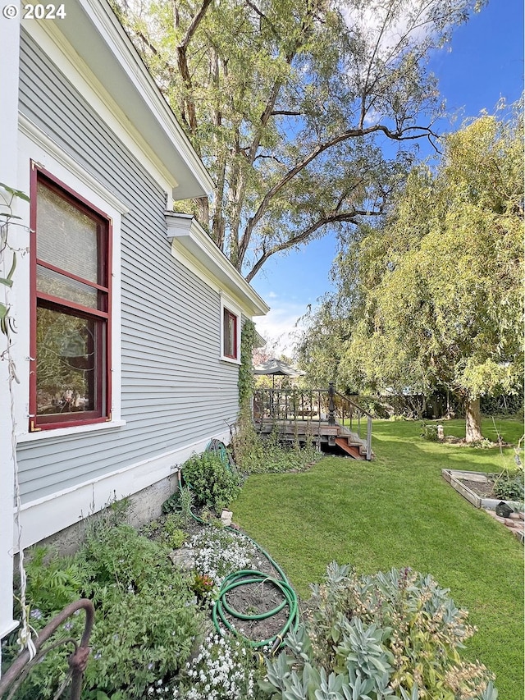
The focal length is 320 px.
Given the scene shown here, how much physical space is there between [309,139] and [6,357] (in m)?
12.3

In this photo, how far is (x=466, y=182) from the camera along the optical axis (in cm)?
765

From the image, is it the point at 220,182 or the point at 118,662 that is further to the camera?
the point at 220,182

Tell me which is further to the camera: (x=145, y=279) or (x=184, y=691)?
(x=145, y=279)

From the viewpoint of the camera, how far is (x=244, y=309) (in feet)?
29.4

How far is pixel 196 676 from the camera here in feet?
6.12

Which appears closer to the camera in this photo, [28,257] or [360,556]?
[28,257]

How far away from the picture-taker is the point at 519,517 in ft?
15.5

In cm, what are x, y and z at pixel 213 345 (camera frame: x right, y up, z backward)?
(-97, 10, -645)

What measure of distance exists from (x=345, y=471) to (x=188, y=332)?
14.0 feet

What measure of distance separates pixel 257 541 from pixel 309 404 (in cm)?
542

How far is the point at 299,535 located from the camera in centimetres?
400

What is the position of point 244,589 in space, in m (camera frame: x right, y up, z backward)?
(-0.16, -2.16, -2.91)

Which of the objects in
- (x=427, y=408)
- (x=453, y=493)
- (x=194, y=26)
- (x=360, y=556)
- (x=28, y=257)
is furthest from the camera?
(x=427, y=408)

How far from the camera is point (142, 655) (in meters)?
1.73

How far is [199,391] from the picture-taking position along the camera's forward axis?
5.66 m

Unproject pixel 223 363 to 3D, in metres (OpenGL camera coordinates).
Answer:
(-0.86, -0.29, -7.15)

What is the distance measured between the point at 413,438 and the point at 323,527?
7866 mm

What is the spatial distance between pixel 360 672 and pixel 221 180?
409 inches

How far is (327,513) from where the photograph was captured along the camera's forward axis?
4656mm

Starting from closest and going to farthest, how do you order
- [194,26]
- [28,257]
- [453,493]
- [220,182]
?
[28,257] < [453,493] < [194,26] < [220,182]

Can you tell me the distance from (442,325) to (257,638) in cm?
730

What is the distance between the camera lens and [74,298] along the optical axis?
2674mm
